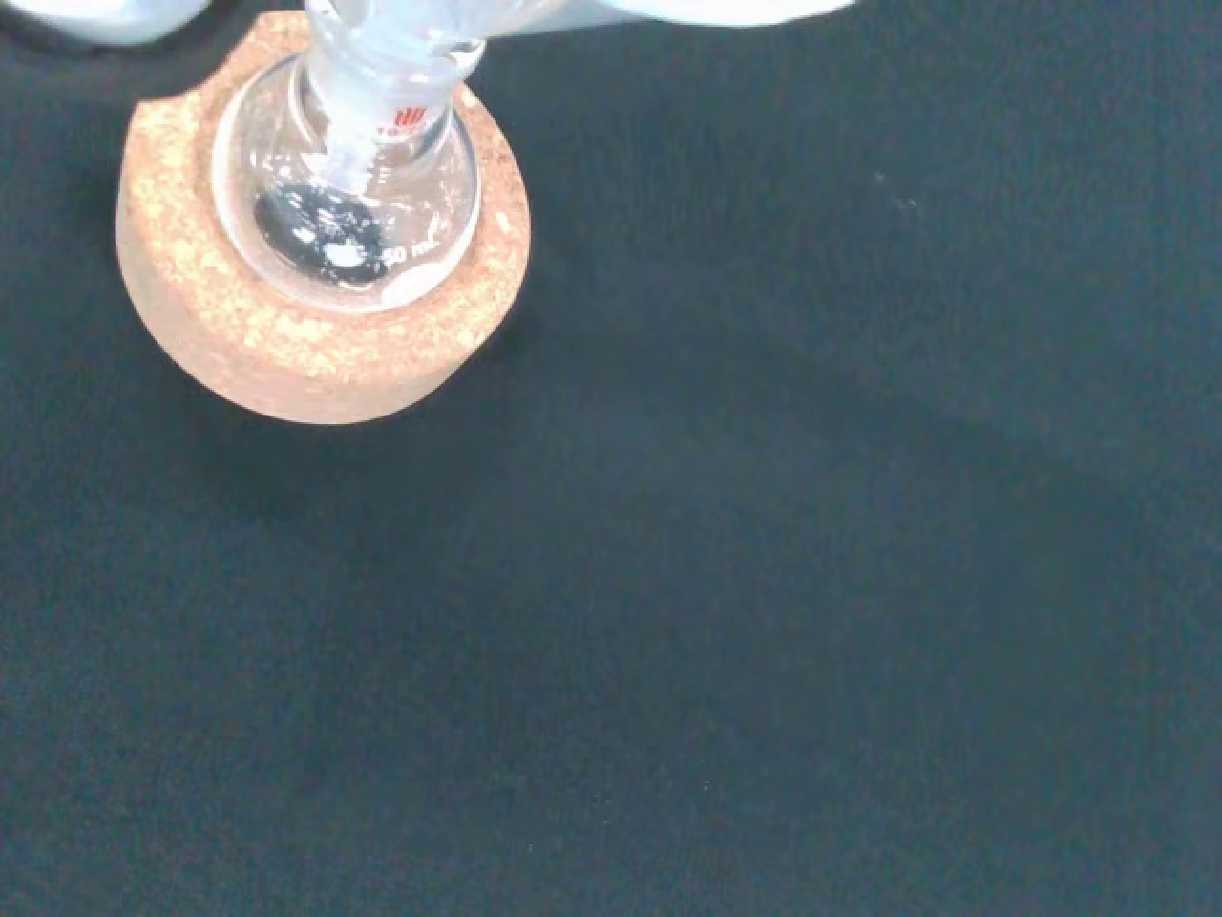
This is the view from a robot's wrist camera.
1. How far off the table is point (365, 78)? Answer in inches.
Its height is 3.2 inches.
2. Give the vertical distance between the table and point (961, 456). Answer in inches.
Its height is 0.0 inches.
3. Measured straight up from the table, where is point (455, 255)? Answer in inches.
Its height is 1.3 inches.
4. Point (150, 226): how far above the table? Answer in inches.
Its height is 1.2 inches.
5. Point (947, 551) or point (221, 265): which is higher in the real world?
Point (221, 265) is higher.
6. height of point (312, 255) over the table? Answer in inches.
Its height is 1.4 inches.
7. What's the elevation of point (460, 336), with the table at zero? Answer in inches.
Its height is 1.1 inches.
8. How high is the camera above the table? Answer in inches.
The camera is at 9.4 inches.
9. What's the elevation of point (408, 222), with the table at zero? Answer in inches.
It's 1.7 inches up.
